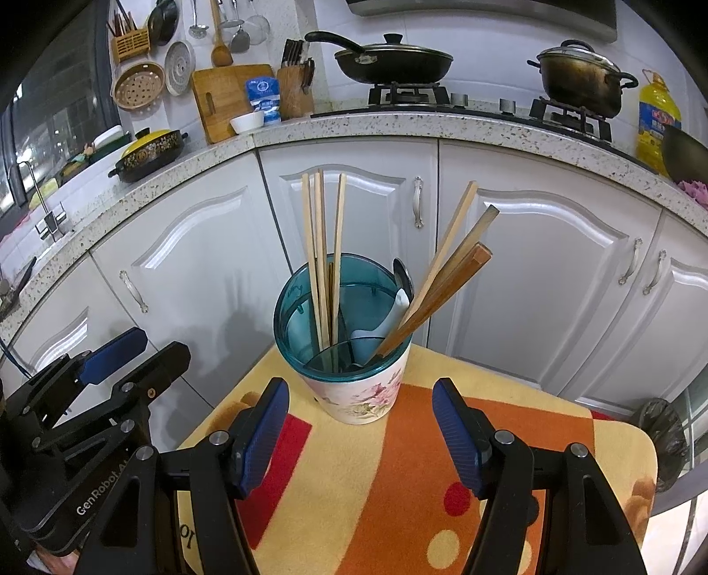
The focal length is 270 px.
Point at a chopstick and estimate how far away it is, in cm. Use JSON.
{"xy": [343, 176], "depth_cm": 23.6}
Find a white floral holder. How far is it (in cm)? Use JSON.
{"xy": [357, 402], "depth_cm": 22.9}
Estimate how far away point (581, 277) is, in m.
0.398
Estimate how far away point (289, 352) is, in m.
0.218
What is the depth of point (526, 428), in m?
0.244
